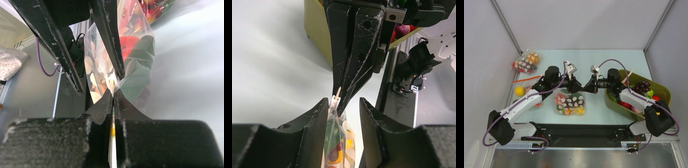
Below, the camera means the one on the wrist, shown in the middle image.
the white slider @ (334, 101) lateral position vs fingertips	left 10 millimetres
